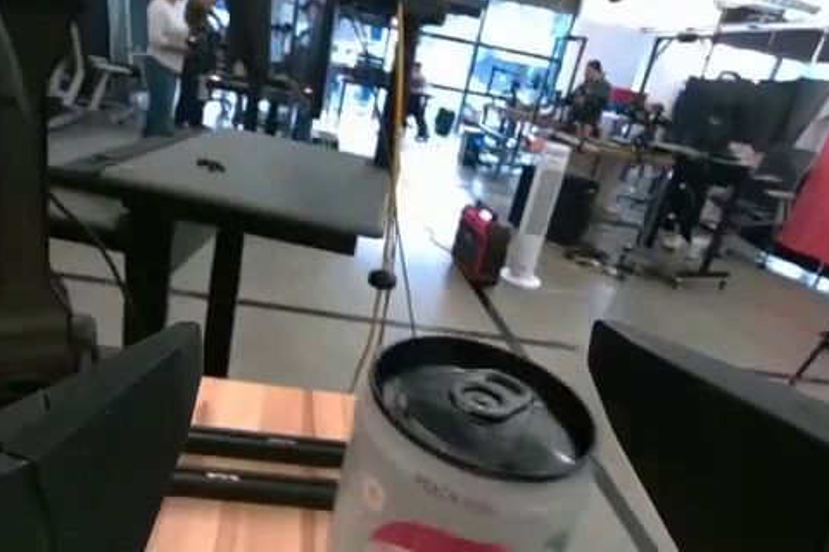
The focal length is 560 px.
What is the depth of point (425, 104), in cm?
548.3
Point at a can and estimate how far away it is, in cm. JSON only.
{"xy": [467, 476], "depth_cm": 10.7}
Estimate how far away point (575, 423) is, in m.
0.126
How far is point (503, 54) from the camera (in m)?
5.260
